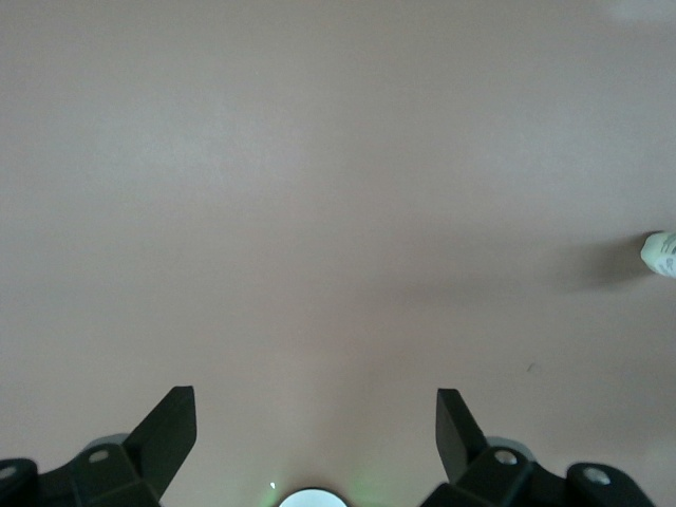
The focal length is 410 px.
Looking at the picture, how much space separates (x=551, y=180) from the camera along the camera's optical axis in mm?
670

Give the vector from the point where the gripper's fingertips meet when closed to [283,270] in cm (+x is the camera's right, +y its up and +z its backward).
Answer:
(-8.7, 4.1, -52.4)

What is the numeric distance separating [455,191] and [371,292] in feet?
0.71

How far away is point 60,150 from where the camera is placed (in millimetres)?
648

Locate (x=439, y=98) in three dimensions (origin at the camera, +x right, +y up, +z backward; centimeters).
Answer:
(15.6, 25.2, -64.4)

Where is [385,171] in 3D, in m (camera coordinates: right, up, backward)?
(0.071, 0.140, -0.663)

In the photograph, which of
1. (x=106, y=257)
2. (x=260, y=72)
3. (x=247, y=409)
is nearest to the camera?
(x=260, y=72)

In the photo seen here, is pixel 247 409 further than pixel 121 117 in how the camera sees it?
Yes

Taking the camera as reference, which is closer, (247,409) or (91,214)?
(91,214)

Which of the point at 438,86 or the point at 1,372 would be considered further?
the point at 1,372

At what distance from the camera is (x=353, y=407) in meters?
0.73

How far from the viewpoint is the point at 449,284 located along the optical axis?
698mm

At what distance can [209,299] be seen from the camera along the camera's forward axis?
0.69 metres

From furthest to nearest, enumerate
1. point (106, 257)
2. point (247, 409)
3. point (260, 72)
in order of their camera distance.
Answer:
point (247, 409) → point (106, 257) → point (260, 72)

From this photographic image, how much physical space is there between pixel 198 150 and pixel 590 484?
26.24 inches

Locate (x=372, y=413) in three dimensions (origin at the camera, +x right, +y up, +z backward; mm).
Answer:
(56, -281, -737)

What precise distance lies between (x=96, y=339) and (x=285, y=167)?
0.44 metres

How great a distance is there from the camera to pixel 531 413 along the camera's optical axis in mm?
743

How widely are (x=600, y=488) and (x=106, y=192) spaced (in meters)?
0.74

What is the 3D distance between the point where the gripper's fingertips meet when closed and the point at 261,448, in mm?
662

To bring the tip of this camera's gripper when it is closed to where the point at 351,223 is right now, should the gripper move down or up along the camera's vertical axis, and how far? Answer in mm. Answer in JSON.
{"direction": "up", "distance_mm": 119}

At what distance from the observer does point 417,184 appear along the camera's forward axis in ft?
2.19

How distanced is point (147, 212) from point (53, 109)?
211mm

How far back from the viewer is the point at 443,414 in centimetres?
14.6

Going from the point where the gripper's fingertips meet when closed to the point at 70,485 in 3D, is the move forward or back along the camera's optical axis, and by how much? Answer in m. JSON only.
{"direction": "back", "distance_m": 0.063}

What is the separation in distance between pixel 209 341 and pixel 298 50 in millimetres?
500

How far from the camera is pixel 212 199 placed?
666 mm
